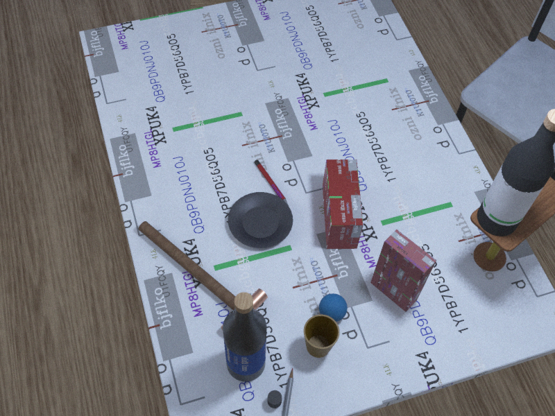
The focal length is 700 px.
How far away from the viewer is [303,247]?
1.49 metres

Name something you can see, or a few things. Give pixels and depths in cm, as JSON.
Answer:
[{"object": "box", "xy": [342, 204], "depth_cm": 142.8}, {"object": "ball", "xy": [333, 306], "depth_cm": 136.2}, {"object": "marker", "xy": [270, 180], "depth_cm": 156.3}]

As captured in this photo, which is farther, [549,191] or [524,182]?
[549,191]

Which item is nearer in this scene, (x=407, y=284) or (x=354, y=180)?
(x=407, y=284)

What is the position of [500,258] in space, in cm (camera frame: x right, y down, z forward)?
(47.4, 10.7, 148.1)

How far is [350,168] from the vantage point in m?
1.48

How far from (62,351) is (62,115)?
1002 millimetres

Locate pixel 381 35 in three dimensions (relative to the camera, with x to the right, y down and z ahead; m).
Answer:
(0.273, -0.452, 1.820)

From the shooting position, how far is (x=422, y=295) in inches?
56.73

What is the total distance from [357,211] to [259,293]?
0.26m

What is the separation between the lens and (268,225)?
151.1cm

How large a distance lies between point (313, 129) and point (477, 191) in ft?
1.32

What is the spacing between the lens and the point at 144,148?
1.61 m

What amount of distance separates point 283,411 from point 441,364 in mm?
326

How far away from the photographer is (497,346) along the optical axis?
1.39 m

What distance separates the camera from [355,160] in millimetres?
1486

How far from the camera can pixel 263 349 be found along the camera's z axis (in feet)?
4.05
